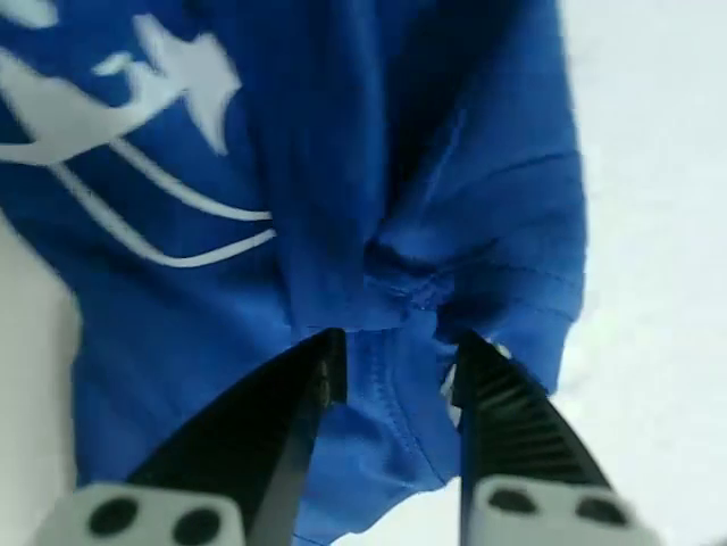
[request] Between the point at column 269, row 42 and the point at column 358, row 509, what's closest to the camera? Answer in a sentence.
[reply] I'd say the point at column 269, row 42.
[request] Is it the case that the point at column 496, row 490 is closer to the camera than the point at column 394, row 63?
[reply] yes
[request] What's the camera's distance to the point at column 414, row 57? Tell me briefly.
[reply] Maybe 141mm.
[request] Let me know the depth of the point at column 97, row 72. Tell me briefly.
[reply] Close to 130mm.
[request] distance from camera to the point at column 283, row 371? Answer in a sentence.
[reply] It's about 114mm away.
